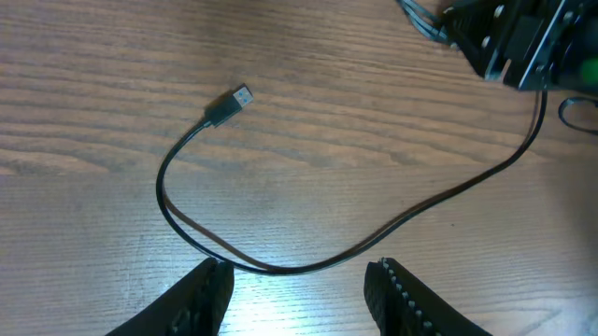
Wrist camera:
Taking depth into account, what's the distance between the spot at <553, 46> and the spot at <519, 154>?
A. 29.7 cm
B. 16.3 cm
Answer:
B
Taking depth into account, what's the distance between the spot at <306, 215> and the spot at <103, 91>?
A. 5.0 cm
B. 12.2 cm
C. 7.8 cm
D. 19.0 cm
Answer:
D
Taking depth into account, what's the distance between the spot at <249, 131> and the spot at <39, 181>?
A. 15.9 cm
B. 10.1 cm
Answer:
A
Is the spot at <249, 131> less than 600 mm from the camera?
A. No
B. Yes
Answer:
B
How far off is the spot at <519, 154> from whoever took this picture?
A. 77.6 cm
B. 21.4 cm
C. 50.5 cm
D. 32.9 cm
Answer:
D
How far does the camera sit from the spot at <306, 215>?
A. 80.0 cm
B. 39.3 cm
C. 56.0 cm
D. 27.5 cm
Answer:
D
